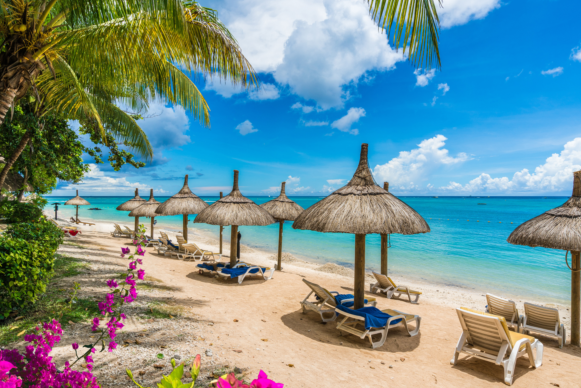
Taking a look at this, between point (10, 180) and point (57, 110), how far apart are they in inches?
416

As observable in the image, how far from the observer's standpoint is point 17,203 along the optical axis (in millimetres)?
12766

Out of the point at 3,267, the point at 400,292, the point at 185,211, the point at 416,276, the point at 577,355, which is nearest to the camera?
the point at 3,267

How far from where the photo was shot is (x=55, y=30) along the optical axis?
5.47 meters

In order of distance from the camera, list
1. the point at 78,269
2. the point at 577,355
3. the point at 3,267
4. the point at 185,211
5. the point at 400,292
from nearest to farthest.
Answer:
1. the point at 3,267
2. the point at 577,355
3. the point at 78,269
4. the point at 400,292
5. the point at 185,211

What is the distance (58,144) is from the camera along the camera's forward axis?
10.1 meters

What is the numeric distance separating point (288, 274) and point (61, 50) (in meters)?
8.17

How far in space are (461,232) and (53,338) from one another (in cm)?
3615

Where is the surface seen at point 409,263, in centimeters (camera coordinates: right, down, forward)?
(651, 387, 1675)

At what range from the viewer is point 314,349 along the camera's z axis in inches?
181

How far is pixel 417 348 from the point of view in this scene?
16.4ft

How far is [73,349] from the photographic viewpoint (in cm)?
331

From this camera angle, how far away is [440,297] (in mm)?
10002

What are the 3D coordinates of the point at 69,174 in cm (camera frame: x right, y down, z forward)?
(-1020, -89, 1367)

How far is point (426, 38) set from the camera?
2.96 metres

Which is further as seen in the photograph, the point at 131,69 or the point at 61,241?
the point at 61,241

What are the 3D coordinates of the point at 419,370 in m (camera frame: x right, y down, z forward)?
(1.79, 2.47, 4.23)

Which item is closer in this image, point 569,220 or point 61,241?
point 569,220

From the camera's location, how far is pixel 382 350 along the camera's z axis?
482cm

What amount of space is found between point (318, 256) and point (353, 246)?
5.70 meters

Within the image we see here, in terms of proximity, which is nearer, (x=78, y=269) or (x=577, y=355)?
(x=577, y=355)

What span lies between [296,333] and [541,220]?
5227 mm

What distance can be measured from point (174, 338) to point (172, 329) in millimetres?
362
